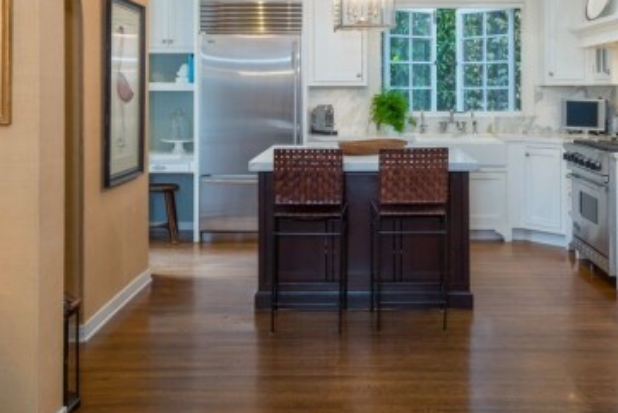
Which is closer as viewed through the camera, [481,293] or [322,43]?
[481,293]

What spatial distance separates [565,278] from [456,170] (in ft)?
5.43

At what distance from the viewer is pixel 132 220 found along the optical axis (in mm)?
6212

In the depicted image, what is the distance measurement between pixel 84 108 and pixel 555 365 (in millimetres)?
3075

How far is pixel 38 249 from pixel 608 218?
14.4ft

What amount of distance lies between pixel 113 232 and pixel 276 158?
4.07 feet

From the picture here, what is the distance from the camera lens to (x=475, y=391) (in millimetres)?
4154

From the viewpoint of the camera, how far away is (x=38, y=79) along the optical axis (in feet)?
11.3

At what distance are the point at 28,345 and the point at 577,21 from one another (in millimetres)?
6285

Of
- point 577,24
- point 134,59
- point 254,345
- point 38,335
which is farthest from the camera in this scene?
point 577,24

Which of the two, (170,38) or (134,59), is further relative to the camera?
(170,38)

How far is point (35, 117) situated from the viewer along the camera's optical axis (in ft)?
11.3

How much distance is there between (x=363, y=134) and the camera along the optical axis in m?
8.82

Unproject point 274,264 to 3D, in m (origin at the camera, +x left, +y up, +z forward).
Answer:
(0.21, -0.37, 5.61)

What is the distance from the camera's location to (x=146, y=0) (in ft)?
21.3

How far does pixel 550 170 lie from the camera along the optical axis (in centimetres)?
814

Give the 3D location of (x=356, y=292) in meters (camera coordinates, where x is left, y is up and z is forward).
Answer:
(-0.33, -0.58, 5.88)

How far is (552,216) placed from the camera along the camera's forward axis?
26.7 feet

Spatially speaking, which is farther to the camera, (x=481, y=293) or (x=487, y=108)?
(x=487, y=108)

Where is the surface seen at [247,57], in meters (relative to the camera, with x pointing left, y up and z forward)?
(0.59, 1.46, 8.50)

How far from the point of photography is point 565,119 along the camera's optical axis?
8.48 meters

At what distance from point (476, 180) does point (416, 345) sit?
3.84 m

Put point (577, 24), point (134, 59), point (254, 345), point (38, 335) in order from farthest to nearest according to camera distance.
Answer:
1. point (577, 24)
2. point (134, 59)
3. point (254, 345)
4. point (38, 335)
